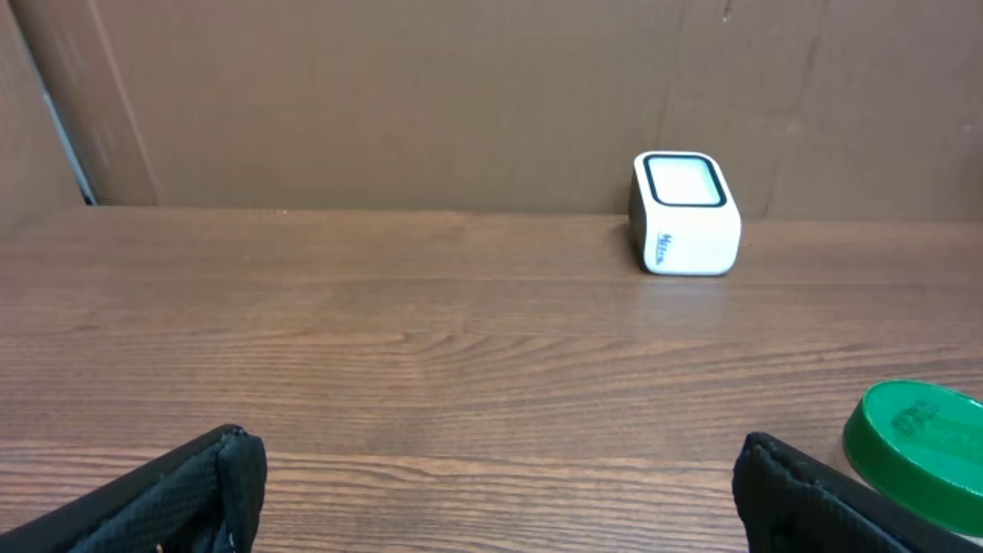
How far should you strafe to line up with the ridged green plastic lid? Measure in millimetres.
right 182
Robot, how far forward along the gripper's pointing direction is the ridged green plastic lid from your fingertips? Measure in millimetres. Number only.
92
